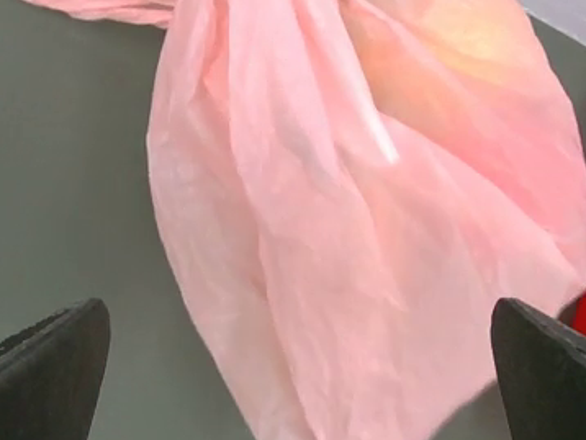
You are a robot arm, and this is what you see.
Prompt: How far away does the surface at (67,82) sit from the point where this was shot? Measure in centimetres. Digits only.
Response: 32.6

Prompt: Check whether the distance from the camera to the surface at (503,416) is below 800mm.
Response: yes

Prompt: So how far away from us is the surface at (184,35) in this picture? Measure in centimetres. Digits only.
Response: 23.4

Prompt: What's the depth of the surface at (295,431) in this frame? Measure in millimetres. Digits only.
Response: 238

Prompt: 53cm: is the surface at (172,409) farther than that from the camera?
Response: no

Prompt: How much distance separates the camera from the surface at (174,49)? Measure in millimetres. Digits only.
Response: 239

